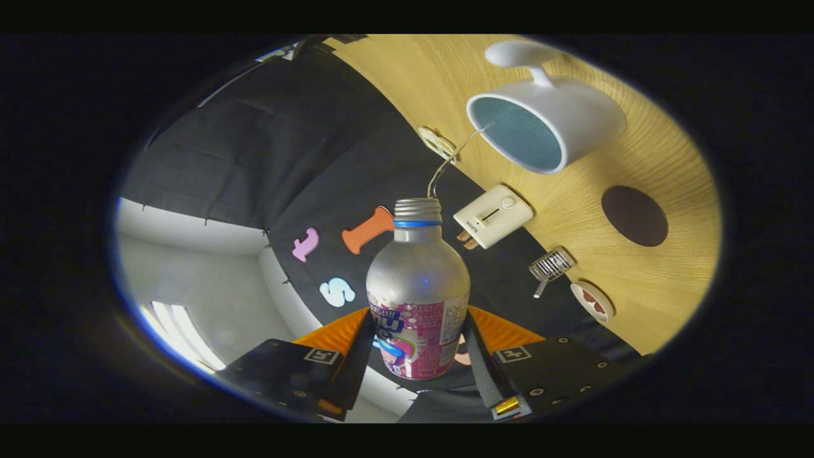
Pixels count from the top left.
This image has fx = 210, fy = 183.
Assuming the bottle stays put, should the cup be carried down or up in the picture to reach it? Format: JSON
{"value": "down"}
From what you can see, is the bottle too wide to fit between fingers opened to 3.3 centimetres? Format: JSON
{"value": true}
State whether the bottle lies to the right or left of the cup as seen in the image. Format: JSON
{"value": "left"}
